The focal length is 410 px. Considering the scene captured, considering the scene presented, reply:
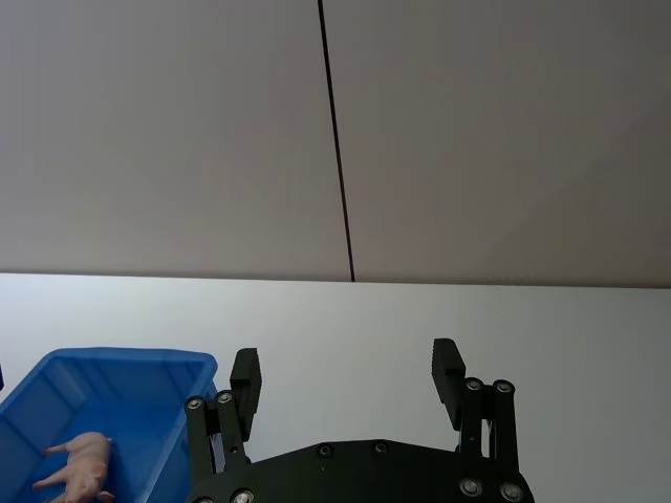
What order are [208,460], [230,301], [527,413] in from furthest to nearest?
[230,301]
[527,413]
[208,460]

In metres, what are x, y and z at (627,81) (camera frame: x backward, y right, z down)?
(-0.363, 0.261, -0.152)

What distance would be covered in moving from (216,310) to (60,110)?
1.015 ft

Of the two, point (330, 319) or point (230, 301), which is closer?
point (330, 319)

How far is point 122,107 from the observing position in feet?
1.569

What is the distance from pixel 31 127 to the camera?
0.519m

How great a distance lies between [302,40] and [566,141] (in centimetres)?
27.7

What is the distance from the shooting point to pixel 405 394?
396 mm

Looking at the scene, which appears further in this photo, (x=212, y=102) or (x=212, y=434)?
(x=212, y=102)

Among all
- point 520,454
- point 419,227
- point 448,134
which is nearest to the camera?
point 520,454

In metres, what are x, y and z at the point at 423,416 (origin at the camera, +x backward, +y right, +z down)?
(-0.374, 0.082, 0.150)

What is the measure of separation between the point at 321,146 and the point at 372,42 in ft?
0.386

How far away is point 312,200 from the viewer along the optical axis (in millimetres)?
499

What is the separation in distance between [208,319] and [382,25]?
38.7 cm

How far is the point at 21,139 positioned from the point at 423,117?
51.0 cm

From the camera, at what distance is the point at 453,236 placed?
1.600 ft

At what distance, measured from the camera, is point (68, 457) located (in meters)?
0.347

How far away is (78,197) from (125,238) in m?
0.082

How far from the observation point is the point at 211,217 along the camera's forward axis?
1.786 feet

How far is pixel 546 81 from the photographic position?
37.7 centimetres

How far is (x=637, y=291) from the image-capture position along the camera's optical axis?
46.6 cm

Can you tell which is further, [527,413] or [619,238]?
[619,238]

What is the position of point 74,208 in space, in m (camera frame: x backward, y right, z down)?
(-0.582, -0.367, -0.063)
